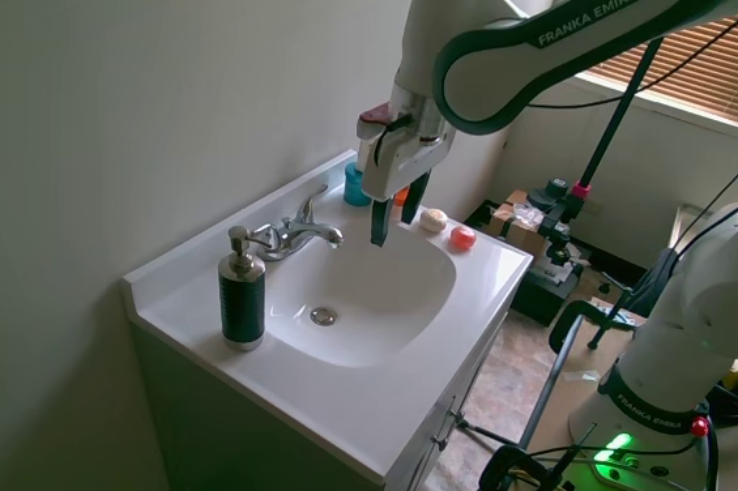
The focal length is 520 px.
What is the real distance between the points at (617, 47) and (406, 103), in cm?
25.0
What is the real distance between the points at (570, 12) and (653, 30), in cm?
7.2
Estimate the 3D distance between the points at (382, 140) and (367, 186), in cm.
6.6
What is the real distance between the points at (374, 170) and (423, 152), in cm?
10.1
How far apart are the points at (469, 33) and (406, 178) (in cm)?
19.1
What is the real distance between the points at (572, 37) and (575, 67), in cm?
2.6
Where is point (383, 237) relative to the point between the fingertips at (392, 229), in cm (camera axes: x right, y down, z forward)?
-1.7, 1.8, -4.6
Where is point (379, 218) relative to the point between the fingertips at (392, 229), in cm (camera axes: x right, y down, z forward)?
-2.3, -0.6, -6.5
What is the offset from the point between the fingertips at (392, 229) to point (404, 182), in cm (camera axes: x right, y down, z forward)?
0.9, -4.9, -10.4
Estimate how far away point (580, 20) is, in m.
0.46
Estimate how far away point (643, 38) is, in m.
0.46
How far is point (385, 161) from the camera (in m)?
0.64
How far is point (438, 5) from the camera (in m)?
0.57
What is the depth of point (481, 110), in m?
0.52
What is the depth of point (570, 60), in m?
0.48
